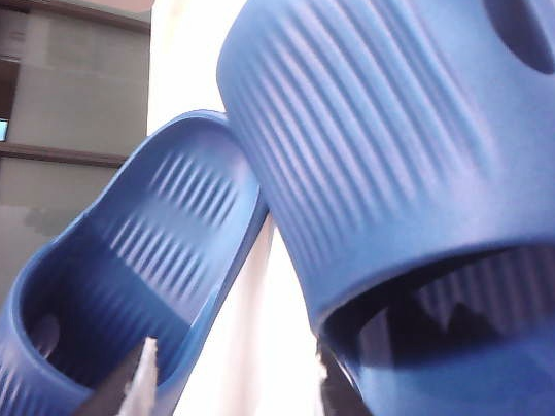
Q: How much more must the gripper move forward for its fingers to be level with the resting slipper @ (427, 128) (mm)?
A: That'd be 34 mm.
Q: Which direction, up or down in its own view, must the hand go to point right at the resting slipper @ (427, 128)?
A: Up.
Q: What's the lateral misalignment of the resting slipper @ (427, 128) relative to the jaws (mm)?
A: From here, 42 mm to the right.
